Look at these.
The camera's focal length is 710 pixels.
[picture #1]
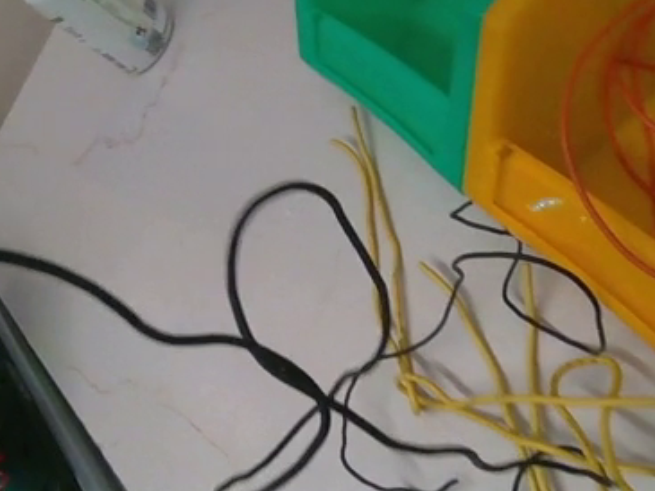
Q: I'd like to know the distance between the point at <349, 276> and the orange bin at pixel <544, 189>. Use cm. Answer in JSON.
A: {"value_cm": 11.2}
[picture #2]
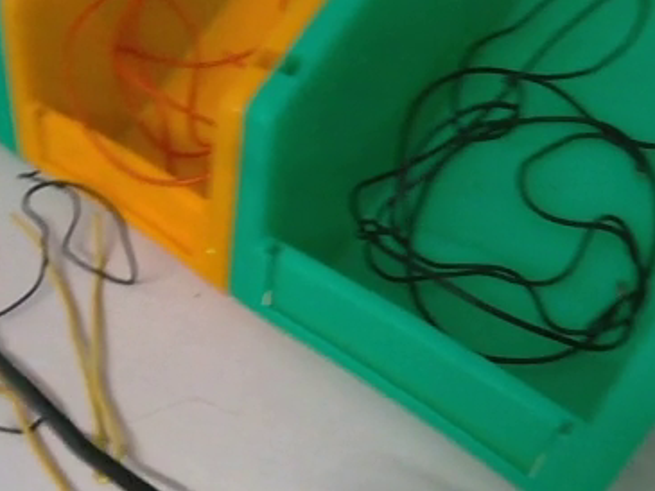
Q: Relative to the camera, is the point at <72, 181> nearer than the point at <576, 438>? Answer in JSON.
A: {"value": false}
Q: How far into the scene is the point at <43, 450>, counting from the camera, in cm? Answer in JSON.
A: {"value_cm": 25.8}
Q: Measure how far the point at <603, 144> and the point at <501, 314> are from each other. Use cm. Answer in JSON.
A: {"value_cm": 6.7}
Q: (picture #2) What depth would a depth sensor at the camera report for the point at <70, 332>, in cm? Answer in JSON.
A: {"value_cm": 27.7}
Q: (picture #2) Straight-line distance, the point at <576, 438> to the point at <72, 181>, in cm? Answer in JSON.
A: {"value_cm": 18.1}
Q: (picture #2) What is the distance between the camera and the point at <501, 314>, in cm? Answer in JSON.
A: {"value_cm": 22.1}
